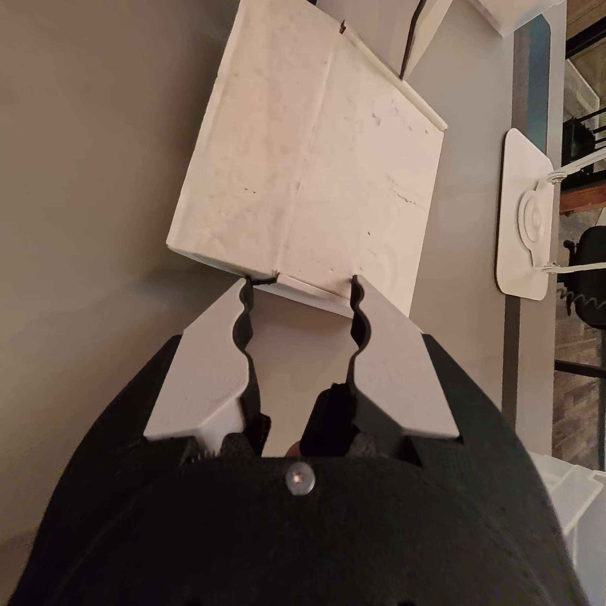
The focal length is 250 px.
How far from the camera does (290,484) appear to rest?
0.049 metres

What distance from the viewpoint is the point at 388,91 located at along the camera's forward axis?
0.530 feet

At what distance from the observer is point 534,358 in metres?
0.406

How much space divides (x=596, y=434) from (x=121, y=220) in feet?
16.564

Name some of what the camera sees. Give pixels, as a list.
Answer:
- clear plastic bin [573, 511]
- clear stand [524, 223]

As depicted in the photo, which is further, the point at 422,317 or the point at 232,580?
the point at 422,317

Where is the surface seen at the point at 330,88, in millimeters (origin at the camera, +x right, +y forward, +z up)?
(15, 141, 119)

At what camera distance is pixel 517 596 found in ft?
0.121

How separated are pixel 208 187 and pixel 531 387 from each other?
0.529 m

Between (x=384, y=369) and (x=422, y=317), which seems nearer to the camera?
(x=384, y=369)

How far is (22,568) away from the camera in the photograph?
123 millimetres

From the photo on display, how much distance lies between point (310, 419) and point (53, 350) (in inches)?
6.54

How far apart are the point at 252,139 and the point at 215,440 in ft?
0.422

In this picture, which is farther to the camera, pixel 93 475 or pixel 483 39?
pixel 483 39

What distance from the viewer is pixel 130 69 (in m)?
0.140

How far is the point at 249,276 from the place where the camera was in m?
0.132

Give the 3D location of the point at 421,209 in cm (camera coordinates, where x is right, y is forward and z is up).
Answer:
(8.4, 18.1, 6.7)

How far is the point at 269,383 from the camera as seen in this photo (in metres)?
0.184
